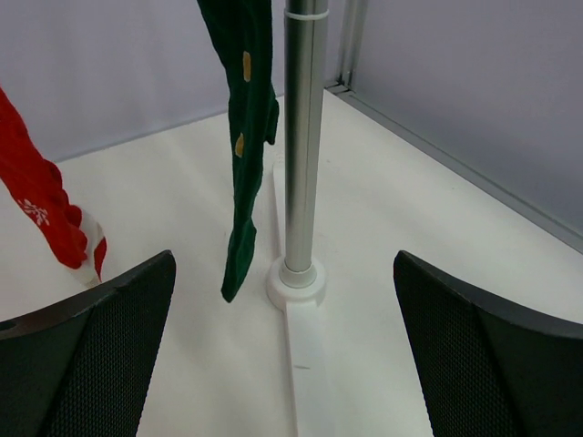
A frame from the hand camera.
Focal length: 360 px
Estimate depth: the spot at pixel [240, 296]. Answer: 35.4 cm, roughly.
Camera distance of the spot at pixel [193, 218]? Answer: 42.7 cm, roughly.
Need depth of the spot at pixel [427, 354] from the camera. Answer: I'd say 11.8 cm.
